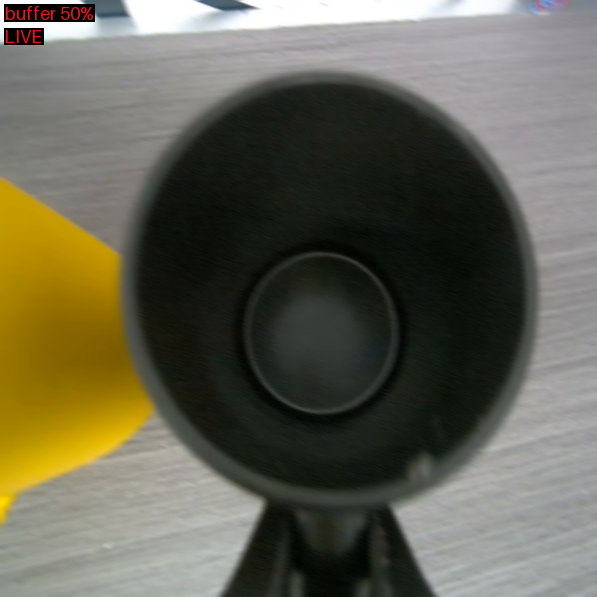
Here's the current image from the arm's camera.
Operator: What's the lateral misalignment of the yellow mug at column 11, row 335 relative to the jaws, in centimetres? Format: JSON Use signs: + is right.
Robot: {"right_cm": -5.9}
